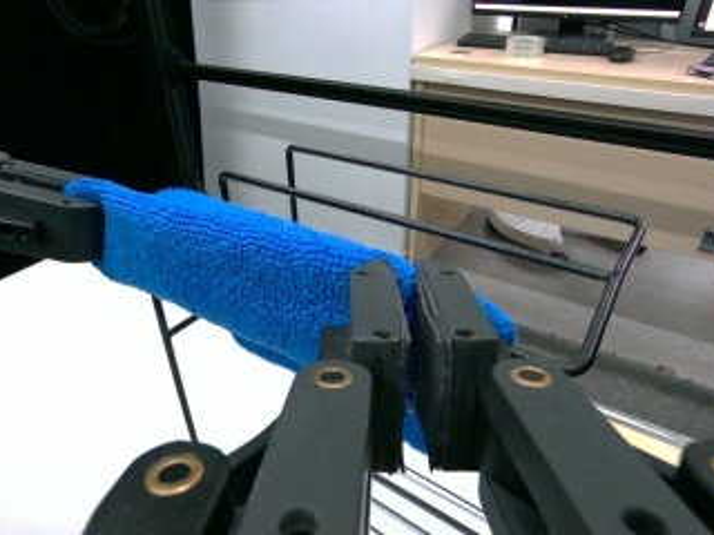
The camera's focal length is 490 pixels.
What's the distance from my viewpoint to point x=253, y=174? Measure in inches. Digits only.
77.8
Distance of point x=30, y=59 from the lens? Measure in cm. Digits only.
131.7
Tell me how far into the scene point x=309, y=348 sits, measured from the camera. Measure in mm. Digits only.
123
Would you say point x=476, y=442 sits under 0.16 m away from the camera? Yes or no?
yes
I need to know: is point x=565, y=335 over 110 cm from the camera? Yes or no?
yes
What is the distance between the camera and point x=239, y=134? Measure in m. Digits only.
1.909
